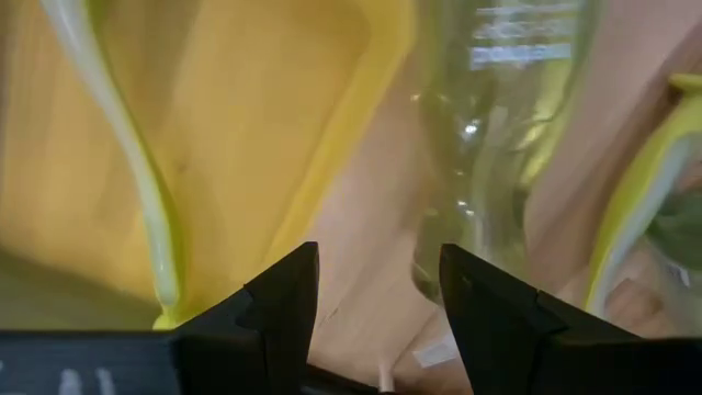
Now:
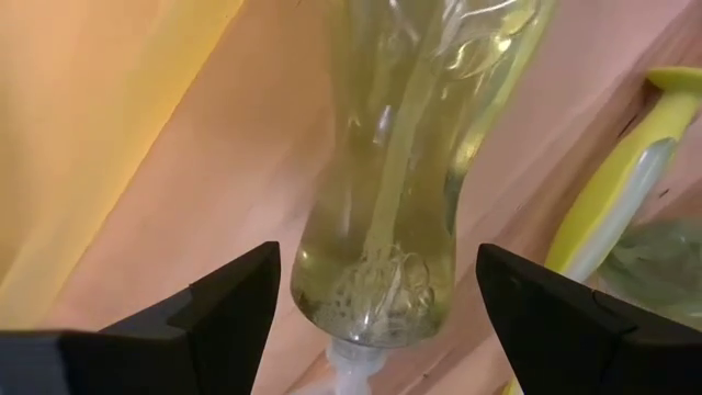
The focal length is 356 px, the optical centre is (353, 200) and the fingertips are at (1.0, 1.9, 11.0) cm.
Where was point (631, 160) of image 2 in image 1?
[659, 152]
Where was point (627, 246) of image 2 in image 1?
[670, 214]
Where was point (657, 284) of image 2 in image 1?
[695, 246]
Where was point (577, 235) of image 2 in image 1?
[620, 215]
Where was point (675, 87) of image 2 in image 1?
[692, 90]
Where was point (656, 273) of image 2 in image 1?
[694, 237]
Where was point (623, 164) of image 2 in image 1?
[653, 156]
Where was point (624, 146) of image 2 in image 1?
[654, 140]
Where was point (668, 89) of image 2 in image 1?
[687, 92]
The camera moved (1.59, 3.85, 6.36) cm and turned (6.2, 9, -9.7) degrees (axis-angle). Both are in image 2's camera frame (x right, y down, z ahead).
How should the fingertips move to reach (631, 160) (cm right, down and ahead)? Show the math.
In image 1: (659, 152)
Lens distortion: small
Corrected for the turn = (659, 152) rotated by (-6.2, -9, 9.7) degrees = (573, 236)
Disparity in y = 236 − 160 = 76 px
Pixels from centre = 236 − 200 = 36 px
Depth = (focal length × move down − pixels from centre × move ahead) ÷ disparity = (356 × 3.85 − 36 × 6.36) ÷ 76 = (1370.6 − 228.96) ÷ 76 = 1141.64 ÷ 76 = 15.0 cm
Right of the camera ≈ 11.9 cm
Down from the camera ≈ -1.7 cm
Offset = (right, down, depth) − fingertips = (11.9, -1.7, 15.0) − (1.0, 1.9, 11.0) = (10.9, -3.6, 4.0) cm
Would closing now pinch that exact spot? no
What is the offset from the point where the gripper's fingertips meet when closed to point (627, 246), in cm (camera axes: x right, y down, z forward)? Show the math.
In image 1: (670, 214)
Lens distortion: small
Corrected for the turn = (670, 214) rotated by (-6.2, -9, 9.7) degrees = (577, 293)
Disparity in x = 577 − 627 = -50 px
Pixels from centre = 577 − 353 = 224 px
Depth = (focal length × move right − pixels from centre × move ahead) ÷ disparity = (356 × 1.59 − 224 × 6.36) ÷ (-50) = (566.04 − 1424.64) ÷ (-50) = -858.6 ÷ (-50) = 17.2 cm
Right of the camera ≈ 13.5 cm
Down from the camera ≈ 2.2 cm
Offset = (right, down, depth) − fingertips = (13.5, 2.2, 17.2) − (1.0, 1.9, 11.0) = (12.5, 0.3, 6.2) cm
Would closing now pinch that exact spot? no
